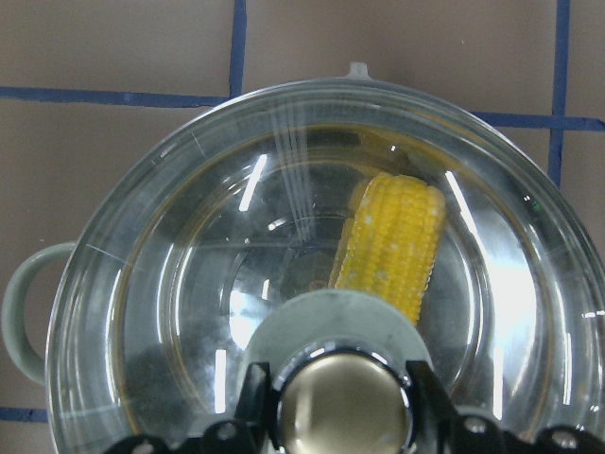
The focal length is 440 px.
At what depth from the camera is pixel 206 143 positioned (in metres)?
0.20

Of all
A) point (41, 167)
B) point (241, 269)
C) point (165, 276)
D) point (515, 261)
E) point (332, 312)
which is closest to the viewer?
point (332, 312)

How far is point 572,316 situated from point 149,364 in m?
0.21

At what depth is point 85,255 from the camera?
0.19m

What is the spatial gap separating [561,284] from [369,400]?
0.404 feet

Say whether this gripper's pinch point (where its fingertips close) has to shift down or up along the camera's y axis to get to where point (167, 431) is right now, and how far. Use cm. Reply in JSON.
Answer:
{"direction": "down", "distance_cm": 4.7}

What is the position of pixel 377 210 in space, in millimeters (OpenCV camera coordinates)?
(39, -9, 237)

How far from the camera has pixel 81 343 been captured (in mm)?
197

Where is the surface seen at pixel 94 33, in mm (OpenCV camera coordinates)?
(-155, -142, 322)

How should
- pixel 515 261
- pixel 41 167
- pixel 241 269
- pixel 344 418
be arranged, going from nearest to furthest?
pixel 344 418 → pixel 515 261 → pixel 241 269 → pixel 41 167

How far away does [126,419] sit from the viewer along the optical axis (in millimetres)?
209

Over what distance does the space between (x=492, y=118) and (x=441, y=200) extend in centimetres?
13.2

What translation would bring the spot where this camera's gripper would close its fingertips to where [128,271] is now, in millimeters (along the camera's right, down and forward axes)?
(-96, -36, 50)

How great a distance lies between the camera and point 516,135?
0.33 meters

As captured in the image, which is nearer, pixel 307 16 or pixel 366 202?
pixel 366 202

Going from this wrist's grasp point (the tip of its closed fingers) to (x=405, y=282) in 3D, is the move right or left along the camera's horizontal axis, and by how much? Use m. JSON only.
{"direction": "right", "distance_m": 0.041}

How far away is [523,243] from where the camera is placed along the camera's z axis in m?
0.21

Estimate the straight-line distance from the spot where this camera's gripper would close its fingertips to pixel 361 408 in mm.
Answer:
29

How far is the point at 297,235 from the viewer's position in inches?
11.44

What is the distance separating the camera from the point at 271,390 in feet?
0.46

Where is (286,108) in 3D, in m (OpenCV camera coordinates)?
(-0.008, -0.054, 0.199)

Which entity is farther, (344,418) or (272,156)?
(272,156)

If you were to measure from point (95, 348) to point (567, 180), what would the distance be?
1.083ft

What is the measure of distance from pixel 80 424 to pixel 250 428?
0.12 m

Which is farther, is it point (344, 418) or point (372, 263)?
point (372, 263)

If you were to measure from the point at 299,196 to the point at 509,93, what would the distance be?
0.18 meters

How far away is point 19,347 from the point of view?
0.20 metres
